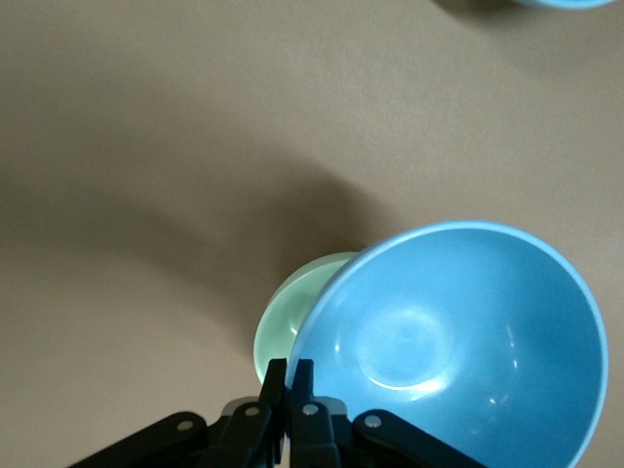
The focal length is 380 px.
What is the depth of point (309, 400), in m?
0.126
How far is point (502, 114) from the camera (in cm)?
26.8
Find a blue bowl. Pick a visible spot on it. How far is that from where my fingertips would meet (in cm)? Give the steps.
Where the fingertips would meet: pixel (291, 381), depth ≈ 16.4 cm
Blue bowl: pixel (460, 327), depth ≈ 17.8 cm
Ahead = object depth - fingertip depth = 17.8 - 16.4 = 1.4 cm
Right of the fingertips ≈ 7.9 cm
Down from the fingertips ≈ -2.0 cm
Distance = √(ahead² + right² + down²) = √(1.4² + 7.9² + (-2.0)²) = 8.3 cm
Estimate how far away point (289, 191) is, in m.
0.269
